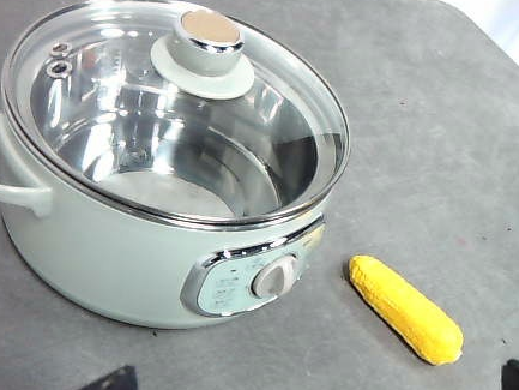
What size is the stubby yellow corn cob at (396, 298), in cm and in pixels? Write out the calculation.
Real span ~ 13.5 cm
Edge pixels: (355, 257), (457, 359)
Apparent span = sqrt((457 - 355)**2 + (359 - 257)**2) = 144 px
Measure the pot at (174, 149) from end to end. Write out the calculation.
Real span ~ 23.9 cm
Edge pixels: (8, 54), (305, 263)
Apparent span = sqrt((305 - 8)**2 + (263 - 54)**2) = 363 px
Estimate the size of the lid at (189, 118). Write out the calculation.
Real span ~ 23.3 cm
Edge pixels: (12, 49), (337, 176)
Apparent span = sqrt((337 - 12)**2 + (176 - 49)**2) = 349 px
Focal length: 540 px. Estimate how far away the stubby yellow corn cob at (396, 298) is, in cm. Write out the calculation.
Depth = focal length * real span / apparent span = 540 * 13.5 / 144 = 50.6 cm
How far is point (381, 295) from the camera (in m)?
0.507
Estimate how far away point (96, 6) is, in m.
0.408
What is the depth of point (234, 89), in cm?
36.1
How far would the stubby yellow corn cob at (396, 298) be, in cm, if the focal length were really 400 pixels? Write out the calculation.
Depth = focal length * real span / apparent span = 400 * 13.5 / 144 = 37.5 cm
